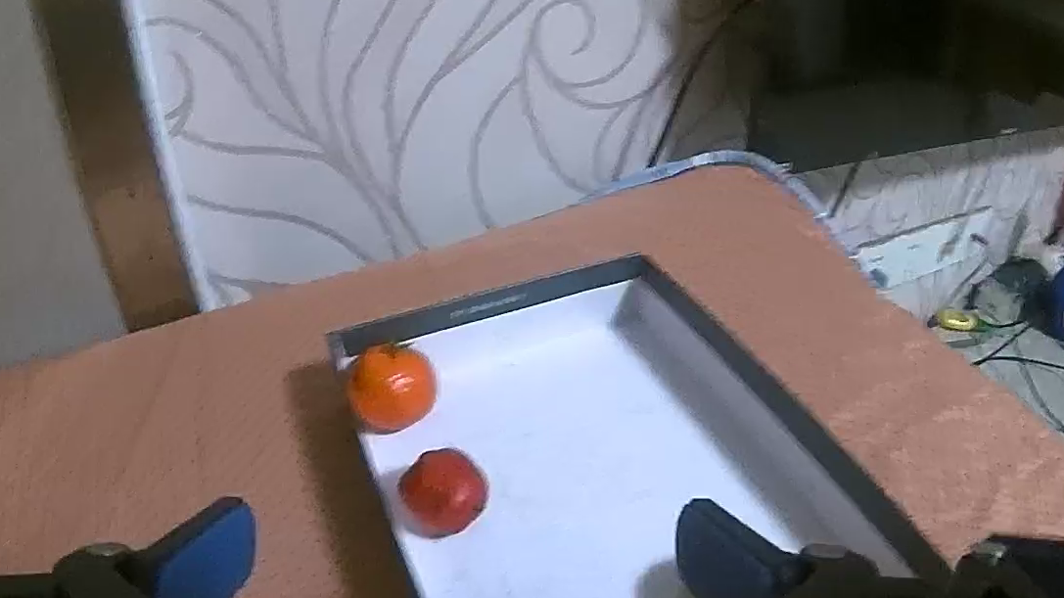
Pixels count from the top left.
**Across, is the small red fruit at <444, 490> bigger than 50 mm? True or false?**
False

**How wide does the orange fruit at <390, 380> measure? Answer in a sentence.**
The real width of the orange fruit at <390, 380> is roughly 4.0 cm.

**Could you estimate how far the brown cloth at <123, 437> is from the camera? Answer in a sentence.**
Along the camera's viewing axis, the brown cloth at <123, 437> is 35.1 cm out.

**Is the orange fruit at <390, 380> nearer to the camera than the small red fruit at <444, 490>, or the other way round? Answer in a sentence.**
When the small red fruit at <444, 490> and the orange fruit at <390, 380> are compared by distance to the camera, the closer is the small red fruit.

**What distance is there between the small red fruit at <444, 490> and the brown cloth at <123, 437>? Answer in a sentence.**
Measured in 3D, the distance from the small red fruit at <444, 490> to the brown cloth at <123, 437> is 18.4 cm.

